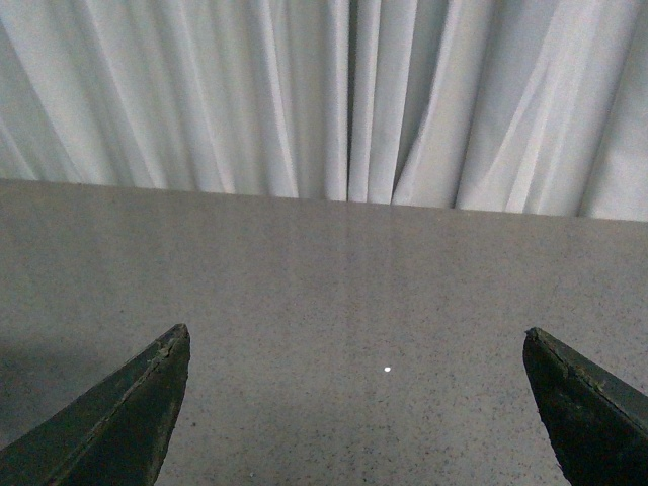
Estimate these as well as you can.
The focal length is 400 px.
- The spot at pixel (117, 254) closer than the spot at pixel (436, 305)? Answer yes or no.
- No
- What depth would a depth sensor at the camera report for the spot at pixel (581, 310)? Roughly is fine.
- I'd say 45 cm.
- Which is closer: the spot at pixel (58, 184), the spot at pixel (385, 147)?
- That's the spot at pixel (385, 147).
